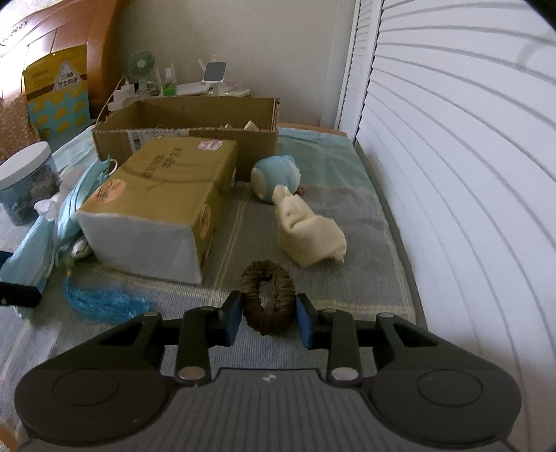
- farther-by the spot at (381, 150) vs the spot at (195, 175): 151 millimeters.
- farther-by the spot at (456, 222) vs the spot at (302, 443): 123 millimeters.
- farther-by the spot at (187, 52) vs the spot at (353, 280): 579 millimeters.
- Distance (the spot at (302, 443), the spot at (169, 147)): 239 millimeters.
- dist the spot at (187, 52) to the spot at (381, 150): 876 millimeters.
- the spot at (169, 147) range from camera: 217 millimeters.
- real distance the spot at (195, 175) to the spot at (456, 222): 201 millimeters.
